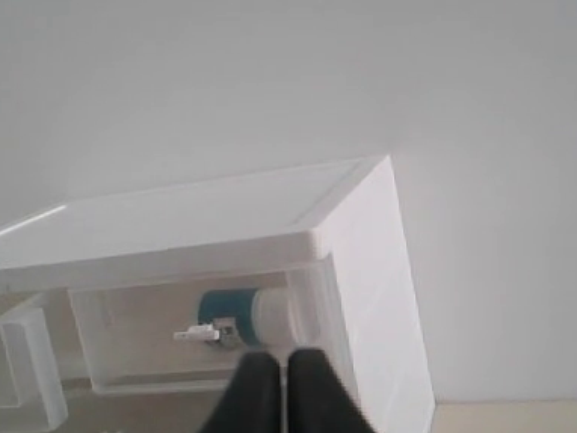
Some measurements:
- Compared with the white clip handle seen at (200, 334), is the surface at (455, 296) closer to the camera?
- No
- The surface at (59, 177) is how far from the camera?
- 74.7 cm
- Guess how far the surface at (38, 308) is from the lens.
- 50.4 cm
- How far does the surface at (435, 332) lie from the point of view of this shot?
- 68.0 cm
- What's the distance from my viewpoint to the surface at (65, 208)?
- 71.7 cm
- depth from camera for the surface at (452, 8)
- 59.4 cm
